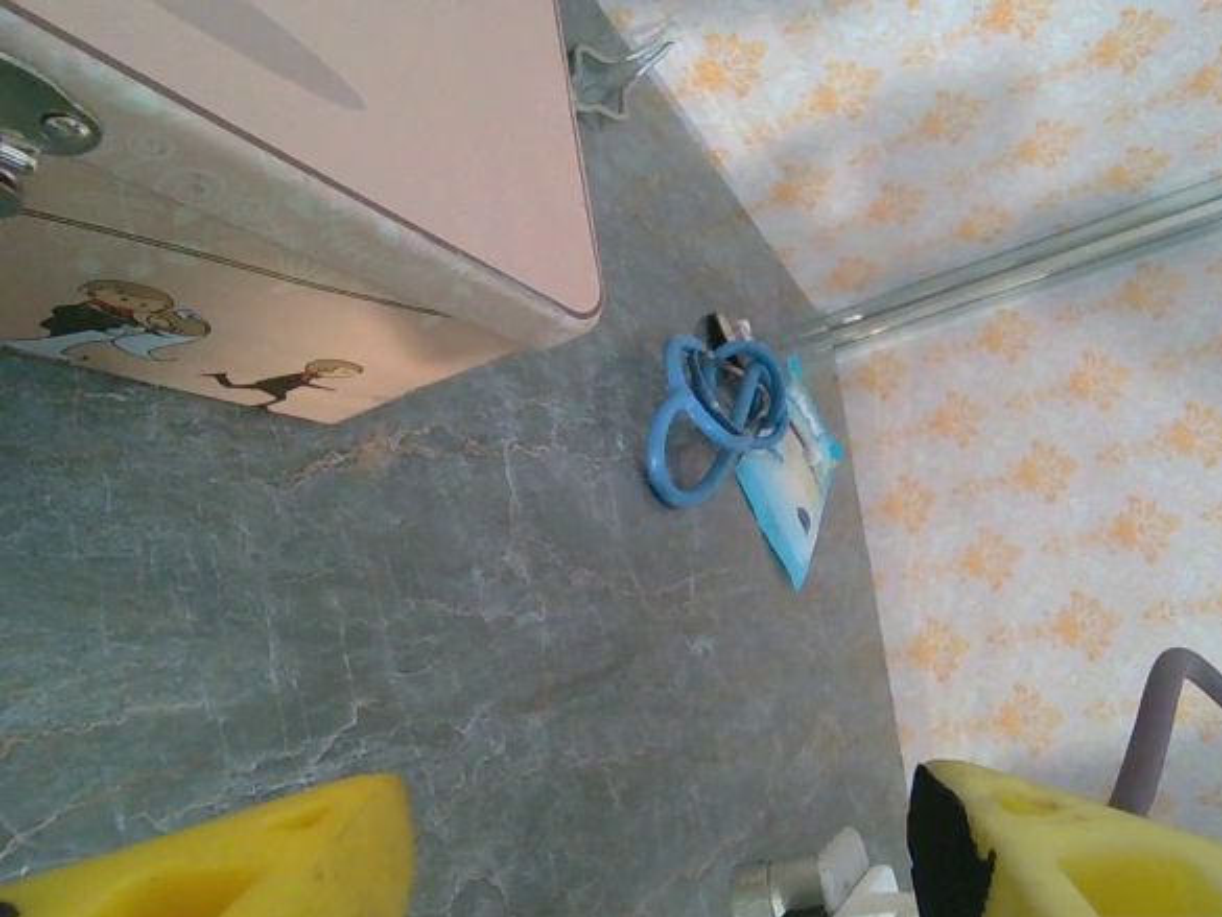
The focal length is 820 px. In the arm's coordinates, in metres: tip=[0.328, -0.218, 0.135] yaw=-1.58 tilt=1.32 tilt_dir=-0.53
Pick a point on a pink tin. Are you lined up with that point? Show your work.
Pink tin: at (379, 147)
Spot straight below the gripper: (54, 873)
Gap right in the picture ≈ -0.034 m, after correcting for the viewing angle (in raw pixels, the point is right of the landing spot)
Gap up in the picture ≈ 0.103 m
Picture right, in the arm's axes = (cos(yaw), sin(yaw)) = (cos(-1.58), sin(-1.58)) = (-0.009, -1.000)
Picture up, in the arm's axes = (-sin(yaw), cos(yaw)) = (1.000, -0.009)
Move = gap right · picture right + gap up · picture up = -0.034 · (-0.009, -1.000) + 0.103 · (1.000, -0.009) = (0.103, 0.033) m
Goal = tip + move = (0.328, -0.218) + (0.103, 0.033) = (0.431, -0.185) m
Length of the move = √(0.103² + 0.033²) = 0.108 m
Lined up (within 0.02 m)? 0.108 ≥ 0.02, so no
